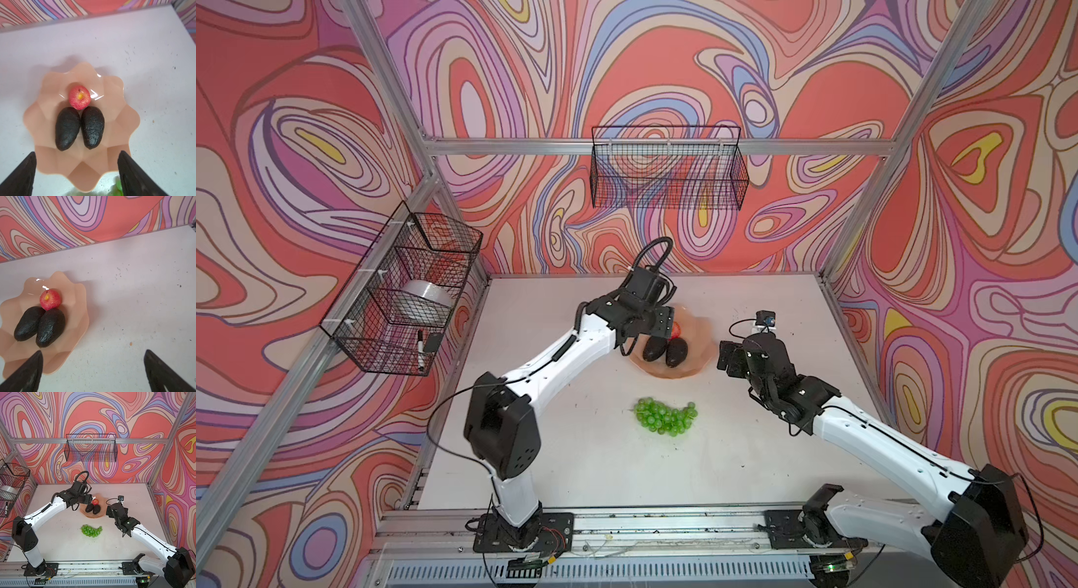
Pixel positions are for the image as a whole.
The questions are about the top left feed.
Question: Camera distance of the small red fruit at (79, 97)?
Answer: Roughly 10.5 inches from the viewpoint.

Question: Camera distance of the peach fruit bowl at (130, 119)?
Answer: Roughly 11.9 inches from the viewpoint.

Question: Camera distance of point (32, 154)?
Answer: Roughly 3.3 inches from the viewpoint.

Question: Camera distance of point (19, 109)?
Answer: Roughly 10.1 inches from the viewpoint.

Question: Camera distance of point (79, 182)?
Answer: Roughly 8.5 inches from the viewpoint.

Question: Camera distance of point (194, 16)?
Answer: Roughly 22.3 inches from the viewpoint.

